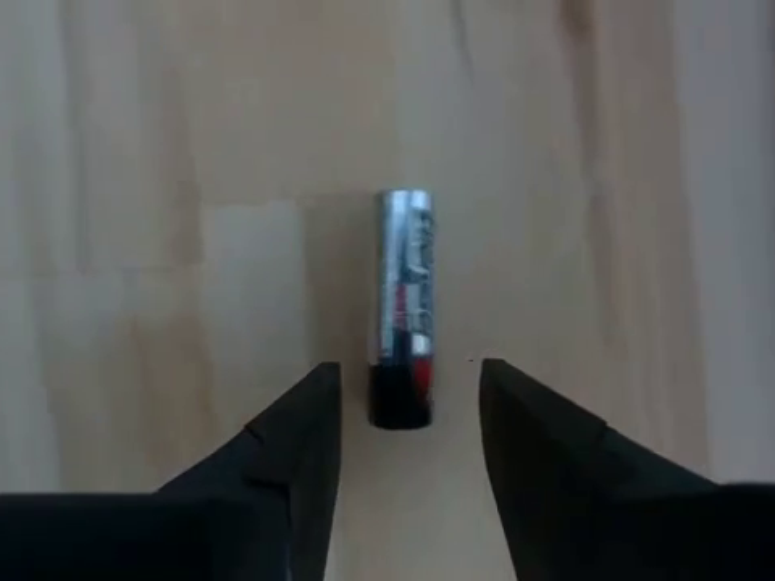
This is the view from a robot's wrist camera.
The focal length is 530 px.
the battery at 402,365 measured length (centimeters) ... 5
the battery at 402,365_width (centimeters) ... 1
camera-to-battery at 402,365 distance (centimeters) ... 11
